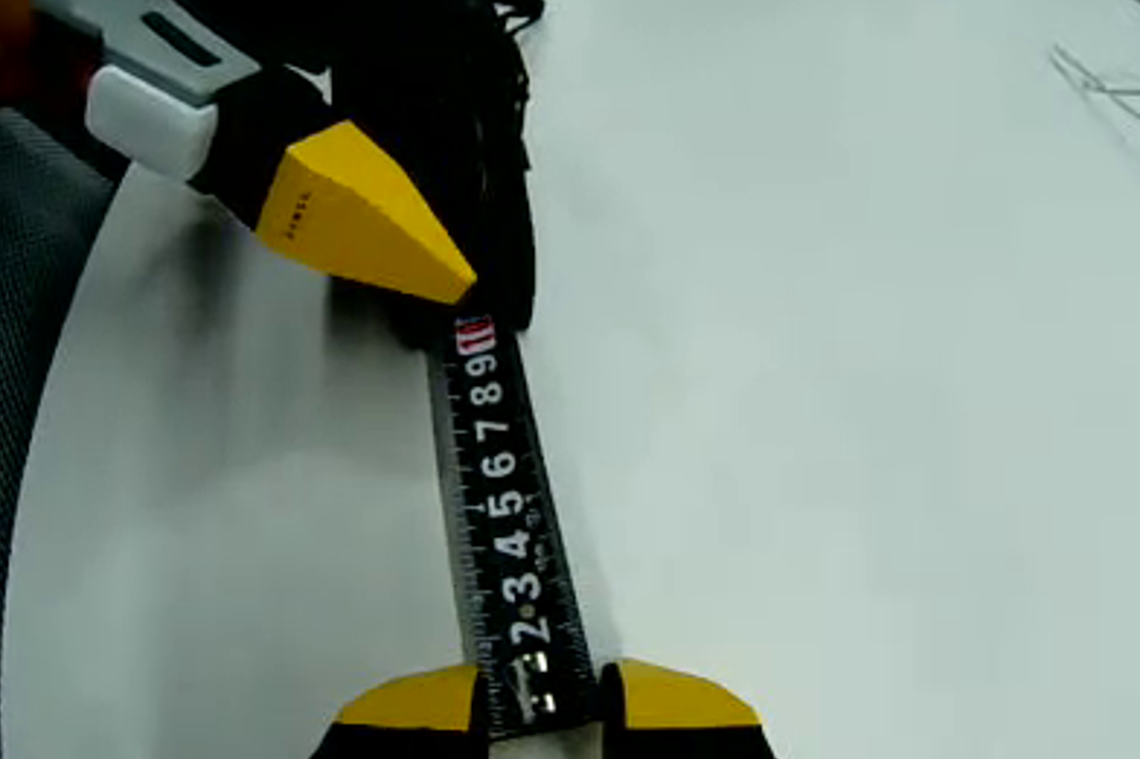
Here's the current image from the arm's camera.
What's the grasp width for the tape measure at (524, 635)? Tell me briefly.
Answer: The breadth of the tape measure at (524, 635) is about 2.1 cm.
